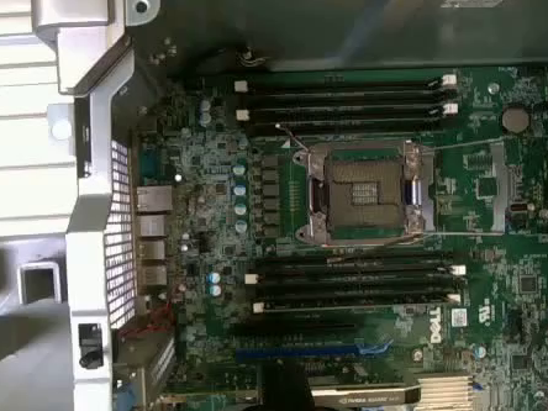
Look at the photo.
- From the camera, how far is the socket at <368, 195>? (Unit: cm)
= 36.3
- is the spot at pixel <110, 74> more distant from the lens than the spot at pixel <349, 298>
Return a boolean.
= false
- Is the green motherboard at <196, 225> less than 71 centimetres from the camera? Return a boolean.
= true
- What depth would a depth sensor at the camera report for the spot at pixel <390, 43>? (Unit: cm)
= 32.5
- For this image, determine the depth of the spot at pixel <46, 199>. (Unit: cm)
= 36.2
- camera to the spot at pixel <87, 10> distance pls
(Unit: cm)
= 20.6
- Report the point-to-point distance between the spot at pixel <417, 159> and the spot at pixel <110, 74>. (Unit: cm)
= 23.3
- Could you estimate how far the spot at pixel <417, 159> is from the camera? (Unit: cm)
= 36.6
